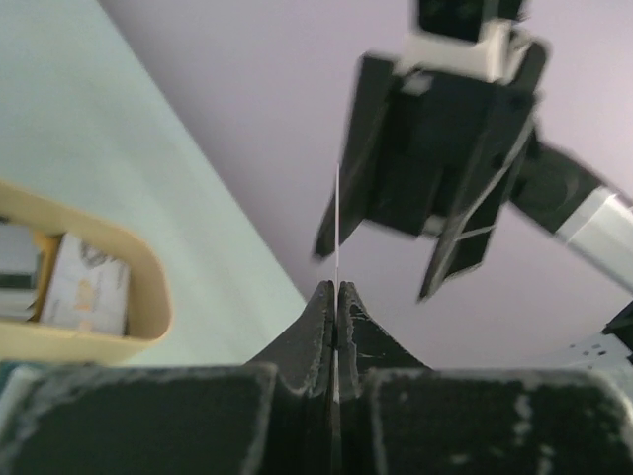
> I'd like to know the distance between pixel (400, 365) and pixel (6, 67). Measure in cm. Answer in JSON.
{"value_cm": 47.2}
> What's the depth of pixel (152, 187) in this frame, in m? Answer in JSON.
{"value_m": 0.499}
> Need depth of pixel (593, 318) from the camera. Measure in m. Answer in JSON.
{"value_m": 0.691}
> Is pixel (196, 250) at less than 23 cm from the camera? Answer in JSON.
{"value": false}
